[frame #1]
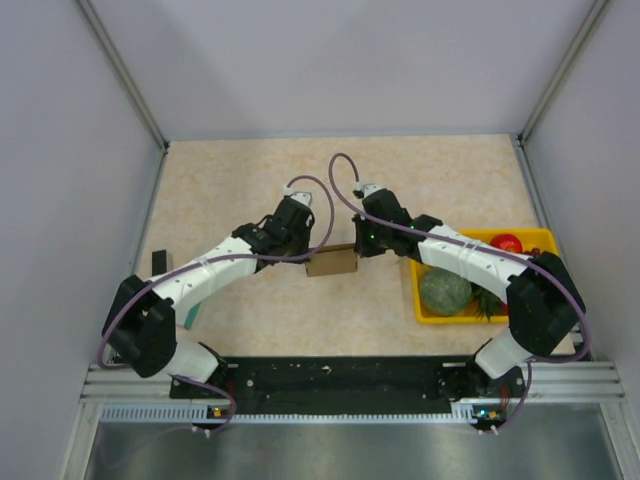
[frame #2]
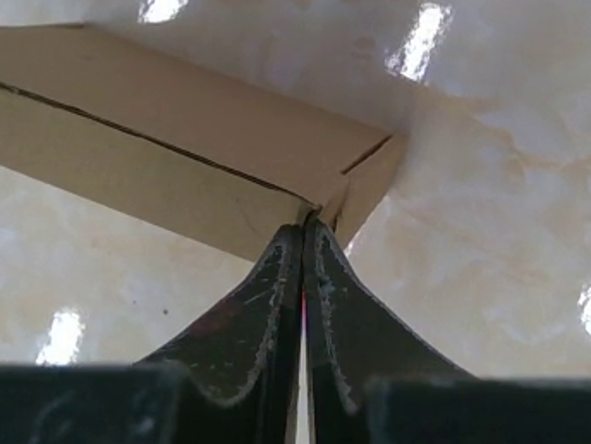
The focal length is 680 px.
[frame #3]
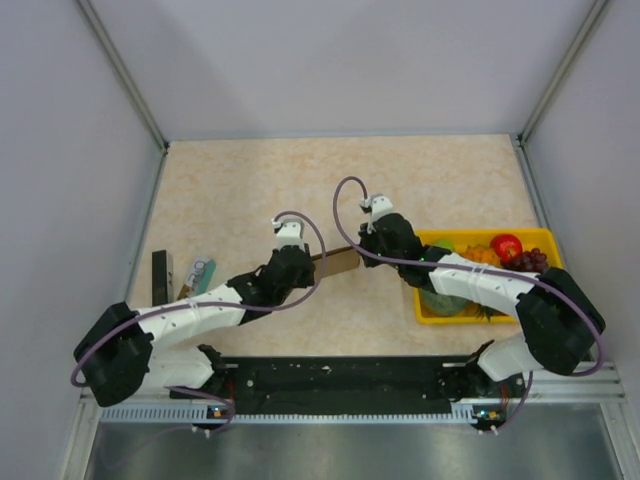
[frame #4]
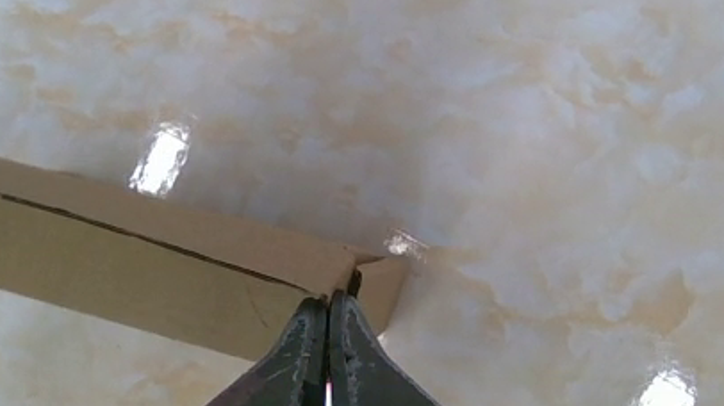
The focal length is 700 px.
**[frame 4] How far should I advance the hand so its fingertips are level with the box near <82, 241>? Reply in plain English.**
Around 0.020m to go.

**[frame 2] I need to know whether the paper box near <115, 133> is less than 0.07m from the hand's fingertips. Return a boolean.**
True

